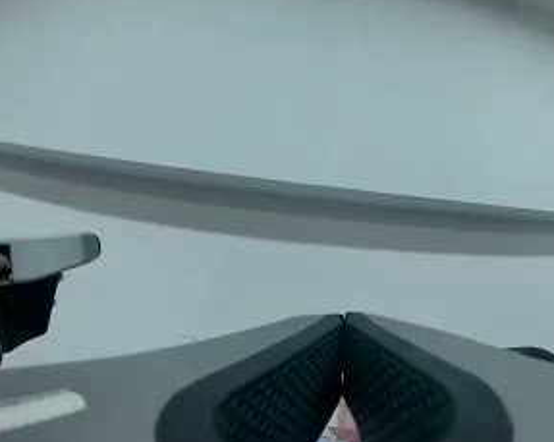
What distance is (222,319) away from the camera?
931mm

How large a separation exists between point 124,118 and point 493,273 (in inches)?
57.83

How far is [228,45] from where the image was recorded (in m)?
1.03

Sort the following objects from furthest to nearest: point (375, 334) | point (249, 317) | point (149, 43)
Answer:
point (149, 43) > point (249, 317) > point (375, 334)

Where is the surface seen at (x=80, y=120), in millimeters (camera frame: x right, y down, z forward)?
(-715, -325, 941)

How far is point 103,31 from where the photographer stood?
1067 mm

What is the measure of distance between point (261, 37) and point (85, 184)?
886 millimetres

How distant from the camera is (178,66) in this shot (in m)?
1.00

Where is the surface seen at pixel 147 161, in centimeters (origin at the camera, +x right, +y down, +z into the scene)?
(-41.0, -17.6, 89.5)

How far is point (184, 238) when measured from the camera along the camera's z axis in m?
1.00

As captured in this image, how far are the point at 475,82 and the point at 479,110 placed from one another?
0.569 ft

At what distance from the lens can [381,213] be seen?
1013 millimetres

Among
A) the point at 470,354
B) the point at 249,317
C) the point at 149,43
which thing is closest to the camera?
the point at 470,354

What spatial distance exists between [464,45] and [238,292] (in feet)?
4.89

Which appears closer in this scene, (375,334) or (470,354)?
(470,354)

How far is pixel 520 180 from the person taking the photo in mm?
867

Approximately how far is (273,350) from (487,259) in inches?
47.14

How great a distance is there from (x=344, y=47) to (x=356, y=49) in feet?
0.17

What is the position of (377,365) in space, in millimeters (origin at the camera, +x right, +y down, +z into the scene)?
(30, 48, 88)

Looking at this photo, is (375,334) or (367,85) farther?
(367,85)

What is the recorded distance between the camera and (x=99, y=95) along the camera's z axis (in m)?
0.97

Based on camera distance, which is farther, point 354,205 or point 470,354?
point 354,205

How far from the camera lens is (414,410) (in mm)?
69
